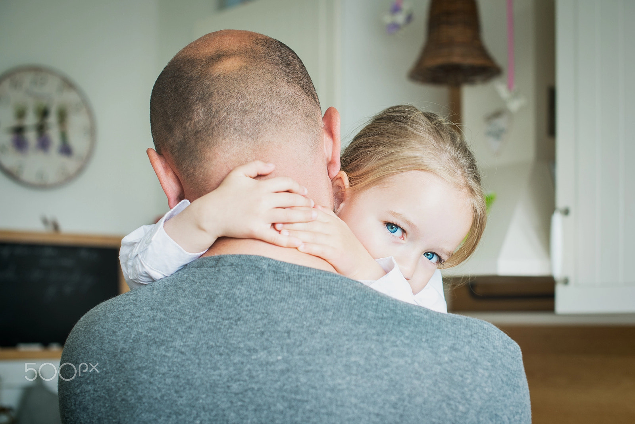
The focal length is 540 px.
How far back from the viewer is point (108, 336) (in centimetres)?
57

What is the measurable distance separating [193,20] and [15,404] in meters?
2.46

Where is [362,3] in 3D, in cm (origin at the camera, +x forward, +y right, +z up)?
(253, 21, 98)

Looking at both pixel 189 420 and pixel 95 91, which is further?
pixel 95 91

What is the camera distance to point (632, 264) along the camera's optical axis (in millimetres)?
1897

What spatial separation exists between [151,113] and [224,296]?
363mm

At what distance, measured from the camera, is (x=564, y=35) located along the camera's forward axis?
1997mm

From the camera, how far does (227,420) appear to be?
0.51m

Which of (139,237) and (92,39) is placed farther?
(92,39)

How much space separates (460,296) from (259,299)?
2.42m

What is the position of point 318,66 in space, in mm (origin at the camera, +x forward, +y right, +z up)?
(2500, 5, 670)

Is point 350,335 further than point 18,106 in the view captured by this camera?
No

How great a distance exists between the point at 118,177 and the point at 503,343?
3173 millimetres

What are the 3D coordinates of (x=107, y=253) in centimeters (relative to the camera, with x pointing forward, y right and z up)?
(319, -124, -24)

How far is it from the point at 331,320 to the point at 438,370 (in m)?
0.11

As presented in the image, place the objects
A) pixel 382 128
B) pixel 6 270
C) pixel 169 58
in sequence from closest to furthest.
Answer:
1. pixel 382 128
2. pixel 6 270
3. pixel 169 58

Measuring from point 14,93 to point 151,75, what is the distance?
88 cm

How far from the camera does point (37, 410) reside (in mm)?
2705

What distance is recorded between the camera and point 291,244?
0.66 m

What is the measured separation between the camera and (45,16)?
3107 mm

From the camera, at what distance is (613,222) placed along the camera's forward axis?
192 centimetres

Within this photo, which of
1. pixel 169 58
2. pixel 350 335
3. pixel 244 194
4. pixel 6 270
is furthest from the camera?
pixel 169 58

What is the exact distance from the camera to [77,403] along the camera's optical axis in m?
0.59
